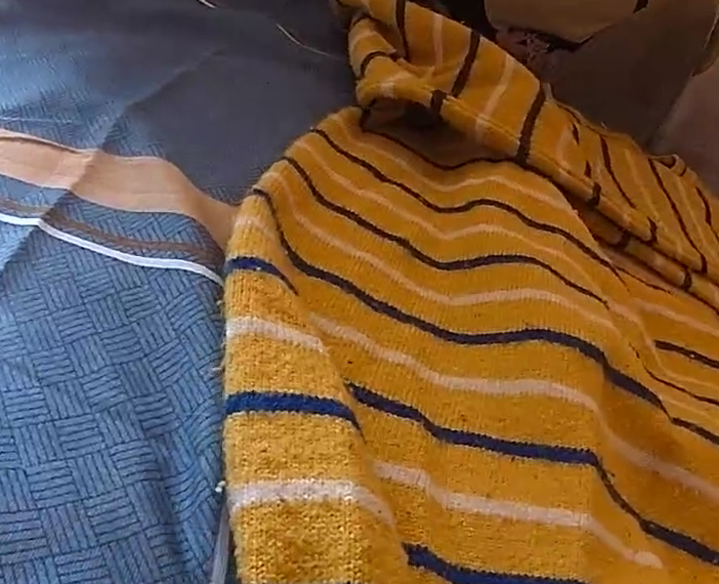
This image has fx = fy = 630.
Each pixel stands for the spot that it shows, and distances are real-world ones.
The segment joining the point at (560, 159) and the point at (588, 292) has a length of 99 mm.
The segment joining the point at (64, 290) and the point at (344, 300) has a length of 83 mm.
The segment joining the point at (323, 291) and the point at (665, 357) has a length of 157 mm.
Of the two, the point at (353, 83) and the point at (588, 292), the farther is the point at (353, 83).
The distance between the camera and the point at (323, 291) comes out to 192 mm.
